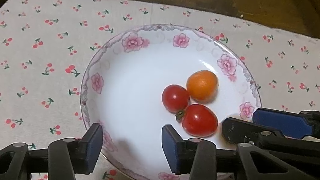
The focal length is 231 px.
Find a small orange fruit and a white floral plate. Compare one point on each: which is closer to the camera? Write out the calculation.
Small orange fruit: pixel (202, 85), depth ~ 22.4 cm
White floral plate: pixel (130, 66), depth ~ 26.1 cm
Compare the depths: 22.4 < 26.1
Closer to the camera: small orange fruit
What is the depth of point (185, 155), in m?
0.10
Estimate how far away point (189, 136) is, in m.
0.22
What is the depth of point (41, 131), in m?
0.22
